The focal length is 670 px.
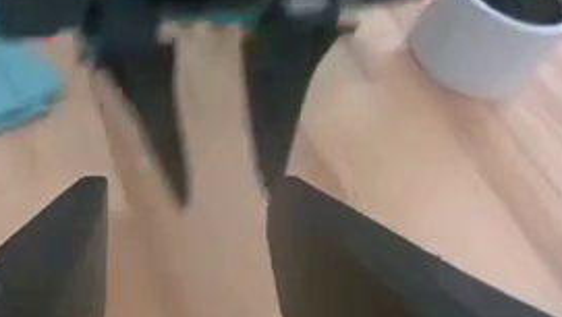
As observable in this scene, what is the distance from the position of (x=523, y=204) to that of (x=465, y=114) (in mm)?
78

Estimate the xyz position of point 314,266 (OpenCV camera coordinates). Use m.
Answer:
(0.004, 0.014, 0.091)

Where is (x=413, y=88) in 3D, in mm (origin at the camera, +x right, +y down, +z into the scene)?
(98, -56, 546)

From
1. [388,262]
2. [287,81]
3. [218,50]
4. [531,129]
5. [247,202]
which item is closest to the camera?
[388,262]

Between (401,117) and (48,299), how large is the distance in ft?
1.551

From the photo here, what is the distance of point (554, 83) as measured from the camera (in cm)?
60.4

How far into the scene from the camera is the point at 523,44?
20.36 inches

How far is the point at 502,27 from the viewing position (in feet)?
1.668

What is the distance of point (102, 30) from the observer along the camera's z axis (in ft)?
0.806

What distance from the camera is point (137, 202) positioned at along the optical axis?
1.327 feet

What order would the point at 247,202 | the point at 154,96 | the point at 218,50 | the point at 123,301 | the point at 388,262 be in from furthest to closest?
the point at 218,50, the point at 247,202, the point at 123,301, the point at 154,96, the point at 388,262

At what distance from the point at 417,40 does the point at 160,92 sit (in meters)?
0.344

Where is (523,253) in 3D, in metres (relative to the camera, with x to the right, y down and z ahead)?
(0.150, 0.058, 0.479)

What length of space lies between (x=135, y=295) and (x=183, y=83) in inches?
6.49

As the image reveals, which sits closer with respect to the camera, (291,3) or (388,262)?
(388,262)

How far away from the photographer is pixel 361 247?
84 millimetres

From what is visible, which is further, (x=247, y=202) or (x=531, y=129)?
(x=531, y=129)

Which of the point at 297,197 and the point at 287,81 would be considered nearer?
the point at 297,197

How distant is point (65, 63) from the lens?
0.450 metres

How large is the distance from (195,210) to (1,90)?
0.478 ft

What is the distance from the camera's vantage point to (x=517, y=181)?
0.519 metres

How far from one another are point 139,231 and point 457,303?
1.106 feet

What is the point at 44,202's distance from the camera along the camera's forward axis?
383 millimetres
